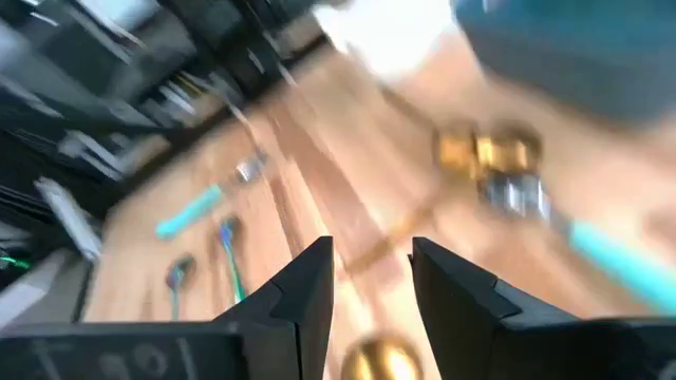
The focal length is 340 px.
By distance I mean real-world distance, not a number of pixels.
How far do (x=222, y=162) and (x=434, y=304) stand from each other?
50.3 cm

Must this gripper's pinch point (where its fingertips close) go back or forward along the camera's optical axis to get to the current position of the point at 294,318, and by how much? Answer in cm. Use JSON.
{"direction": "back", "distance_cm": 5.0}

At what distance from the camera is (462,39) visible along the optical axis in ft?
1.378

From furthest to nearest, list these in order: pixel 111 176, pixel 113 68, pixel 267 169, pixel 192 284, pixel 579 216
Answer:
pixel 113 68 > pixel 111 176 > pixel 267 169 > pixel 192 284 > pixel 579 216

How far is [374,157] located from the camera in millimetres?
368

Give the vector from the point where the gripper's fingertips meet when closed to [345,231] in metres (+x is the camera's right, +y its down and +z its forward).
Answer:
(-0.009, 0.022, 0.216)

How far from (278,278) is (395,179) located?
267 mm

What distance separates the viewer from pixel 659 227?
0.672 ft

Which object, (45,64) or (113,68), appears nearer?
(45,64)

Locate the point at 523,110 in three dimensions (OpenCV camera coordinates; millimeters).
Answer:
(162, -72, 309)

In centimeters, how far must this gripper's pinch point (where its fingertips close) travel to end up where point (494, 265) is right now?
16.5

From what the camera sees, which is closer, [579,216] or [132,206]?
[579,216]

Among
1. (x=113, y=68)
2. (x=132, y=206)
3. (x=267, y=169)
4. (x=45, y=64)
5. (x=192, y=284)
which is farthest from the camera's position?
(x=113, y=68)

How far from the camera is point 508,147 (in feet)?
0.946

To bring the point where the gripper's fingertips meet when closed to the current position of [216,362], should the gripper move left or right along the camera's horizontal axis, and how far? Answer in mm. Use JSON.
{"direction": "left", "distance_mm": 24}

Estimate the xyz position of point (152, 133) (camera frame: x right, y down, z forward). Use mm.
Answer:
(-328, -95, 582)

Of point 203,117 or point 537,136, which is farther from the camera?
point 203,117

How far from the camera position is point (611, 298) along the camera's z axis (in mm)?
196

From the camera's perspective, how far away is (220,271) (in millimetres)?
379

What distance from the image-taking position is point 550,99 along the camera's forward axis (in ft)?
0.974

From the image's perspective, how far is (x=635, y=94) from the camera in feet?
0.725

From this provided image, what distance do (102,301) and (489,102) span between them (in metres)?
0.541

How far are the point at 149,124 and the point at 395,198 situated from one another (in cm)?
47.1

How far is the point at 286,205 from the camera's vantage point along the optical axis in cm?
39.2

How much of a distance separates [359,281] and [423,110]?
0.201 meters

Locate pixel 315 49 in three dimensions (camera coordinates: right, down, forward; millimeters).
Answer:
(-52, -247, 601)

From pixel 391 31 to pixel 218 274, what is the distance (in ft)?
1.114
